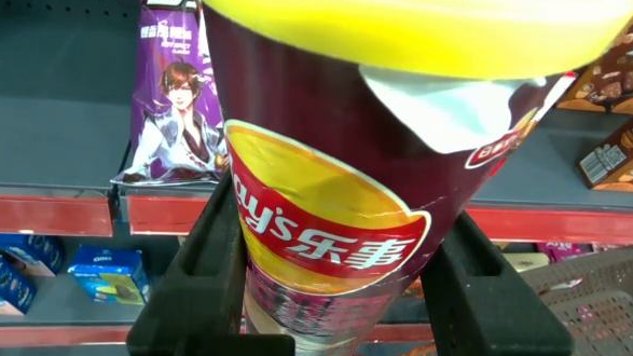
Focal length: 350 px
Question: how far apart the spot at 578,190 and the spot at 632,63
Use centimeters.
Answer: 20.7 centimeters

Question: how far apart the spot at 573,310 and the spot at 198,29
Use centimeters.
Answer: 57.8 centimeters

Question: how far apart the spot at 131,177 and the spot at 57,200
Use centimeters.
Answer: 7.2 centimeters

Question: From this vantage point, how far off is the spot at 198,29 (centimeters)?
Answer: 28.6 centimeters

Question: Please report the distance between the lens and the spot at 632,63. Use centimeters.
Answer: 48.5 centimeters

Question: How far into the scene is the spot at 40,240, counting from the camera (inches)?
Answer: 23.2 inches

